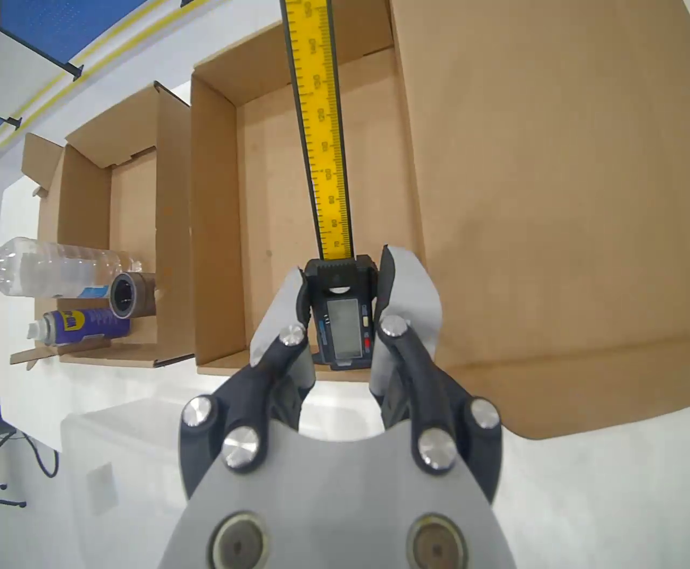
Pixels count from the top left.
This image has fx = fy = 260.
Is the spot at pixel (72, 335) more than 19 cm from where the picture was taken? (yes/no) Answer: yes
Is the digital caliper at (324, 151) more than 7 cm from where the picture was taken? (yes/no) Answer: yes
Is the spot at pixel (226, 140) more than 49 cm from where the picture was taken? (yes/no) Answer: no
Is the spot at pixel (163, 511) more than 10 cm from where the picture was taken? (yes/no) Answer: yes
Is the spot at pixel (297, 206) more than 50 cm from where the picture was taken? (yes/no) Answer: no
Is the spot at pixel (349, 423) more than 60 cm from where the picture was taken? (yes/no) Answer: no
